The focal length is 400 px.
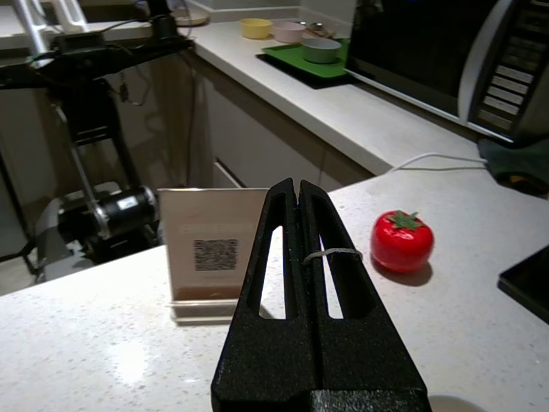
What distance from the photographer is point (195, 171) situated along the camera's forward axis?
1.707m

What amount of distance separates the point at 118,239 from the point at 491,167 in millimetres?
1132

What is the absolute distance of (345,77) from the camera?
3.520 feet

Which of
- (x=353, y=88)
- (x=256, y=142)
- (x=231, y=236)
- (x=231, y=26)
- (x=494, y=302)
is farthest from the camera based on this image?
(x=231, y=26)

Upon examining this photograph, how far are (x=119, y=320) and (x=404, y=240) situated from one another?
1.102 ft

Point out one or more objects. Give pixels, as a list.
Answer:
- thin string (341, 250)

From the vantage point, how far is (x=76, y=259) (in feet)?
4.228

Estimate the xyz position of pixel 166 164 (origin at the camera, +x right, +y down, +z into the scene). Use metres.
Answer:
(-0.499, -0.192, 1.855)

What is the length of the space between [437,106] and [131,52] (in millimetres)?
813

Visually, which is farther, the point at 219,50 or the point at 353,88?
the point at 219,50

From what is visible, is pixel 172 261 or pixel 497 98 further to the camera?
pixel 497 98

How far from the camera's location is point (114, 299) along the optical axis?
17.54 inches

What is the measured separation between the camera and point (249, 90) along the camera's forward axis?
1.121m

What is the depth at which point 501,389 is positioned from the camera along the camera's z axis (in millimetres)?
398

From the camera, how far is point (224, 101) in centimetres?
127.1

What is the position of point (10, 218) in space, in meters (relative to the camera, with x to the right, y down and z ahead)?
(-1.103, 0.053, 1.643)

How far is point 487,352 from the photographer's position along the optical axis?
0.431 m

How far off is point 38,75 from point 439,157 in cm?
101.3
